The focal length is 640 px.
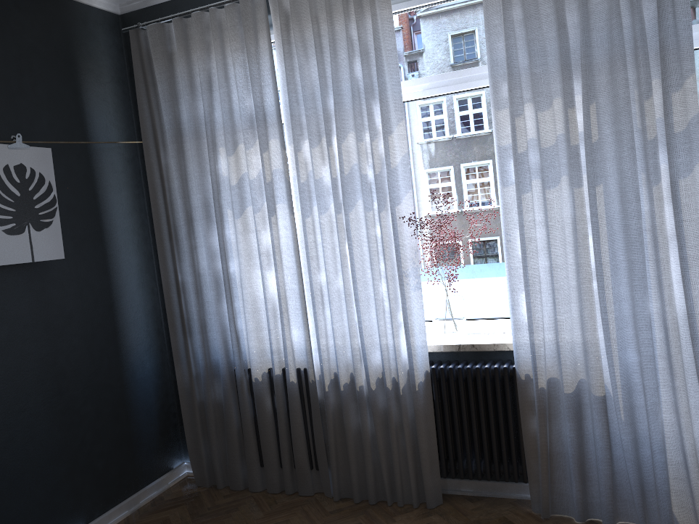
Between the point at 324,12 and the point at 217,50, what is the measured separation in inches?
25.8

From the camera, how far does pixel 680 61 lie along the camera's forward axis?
2.67m

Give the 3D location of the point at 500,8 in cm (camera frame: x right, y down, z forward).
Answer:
(69, -116, 294)

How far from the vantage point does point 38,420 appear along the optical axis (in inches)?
127

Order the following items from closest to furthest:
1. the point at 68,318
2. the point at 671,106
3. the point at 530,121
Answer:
the point at 671,106 → the point at 530,121 → the point at 68,318

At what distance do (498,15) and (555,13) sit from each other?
0.25 metres

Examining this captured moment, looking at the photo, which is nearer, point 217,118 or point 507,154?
point 507,154

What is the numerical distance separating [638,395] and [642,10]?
65.8 inches

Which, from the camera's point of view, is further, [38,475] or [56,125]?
[56,125]

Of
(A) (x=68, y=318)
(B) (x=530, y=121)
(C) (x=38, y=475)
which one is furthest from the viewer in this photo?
(A) (x=68, y=318)

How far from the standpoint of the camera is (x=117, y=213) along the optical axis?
12.6 ft

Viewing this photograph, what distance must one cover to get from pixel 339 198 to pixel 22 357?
5.78ft

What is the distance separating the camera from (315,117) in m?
3.34

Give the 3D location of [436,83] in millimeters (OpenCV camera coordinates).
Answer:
(467, -961, 3468)

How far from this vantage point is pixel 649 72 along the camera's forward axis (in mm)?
2699

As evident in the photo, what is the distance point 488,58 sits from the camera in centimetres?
300

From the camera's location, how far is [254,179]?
11.7ft

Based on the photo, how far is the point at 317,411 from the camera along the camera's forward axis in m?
3.55

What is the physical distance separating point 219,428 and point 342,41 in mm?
2344

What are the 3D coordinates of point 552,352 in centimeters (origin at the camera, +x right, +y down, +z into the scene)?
(96, 43, 304)

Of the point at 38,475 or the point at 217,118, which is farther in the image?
the point at 217,118

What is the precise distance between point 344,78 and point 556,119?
108 cm

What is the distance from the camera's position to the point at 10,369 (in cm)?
312
